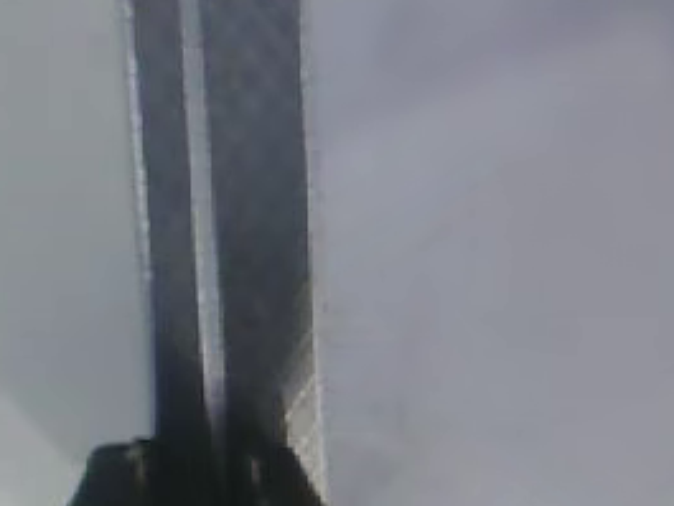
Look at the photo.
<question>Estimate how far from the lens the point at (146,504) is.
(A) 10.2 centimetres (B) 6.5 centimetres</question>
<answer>A</answer>
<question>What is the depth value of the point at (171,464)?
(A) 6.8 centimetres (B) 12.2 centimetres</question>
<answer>B</answer>
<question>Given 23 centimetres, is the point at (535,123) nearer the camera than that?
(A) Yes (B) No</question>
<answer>A</answer>
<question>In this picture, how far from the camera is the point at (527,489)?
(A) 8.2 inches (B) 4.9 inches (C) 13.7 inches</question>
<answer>B</answer>
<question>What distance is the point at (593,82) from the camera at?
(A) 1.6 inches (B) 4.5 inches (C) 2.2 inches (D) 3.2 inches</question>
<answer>B</answer>
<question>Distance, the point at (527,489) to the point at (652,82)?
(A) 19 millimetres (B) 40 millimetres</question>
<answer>B</answer>
